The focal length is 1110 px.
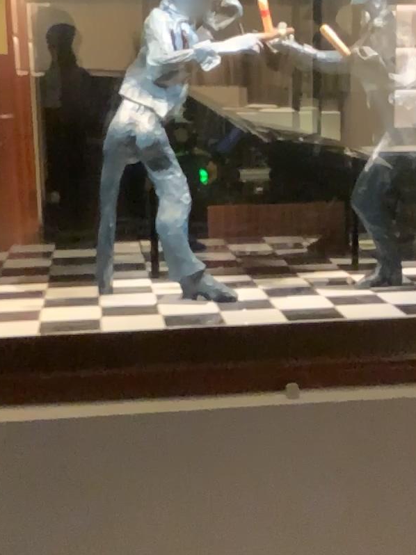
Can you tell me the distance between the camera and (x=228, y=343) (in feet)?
8.86

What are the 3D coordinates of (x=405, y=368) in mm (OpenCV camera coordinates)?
(489, 227, 2717)

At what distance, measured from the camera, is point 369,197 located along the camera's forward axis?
9.95 ft

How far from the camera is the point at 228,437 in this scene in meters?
2.58

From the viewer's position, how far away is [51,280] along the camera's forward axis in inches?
121

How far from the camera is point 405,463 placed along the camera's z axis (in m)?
2.65

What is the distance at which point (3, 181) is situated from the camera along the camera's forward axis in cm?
256

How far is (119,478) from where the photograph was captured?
257cm

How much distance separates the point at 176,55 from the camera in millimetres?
2605

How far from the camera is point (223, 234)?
12.3 ft
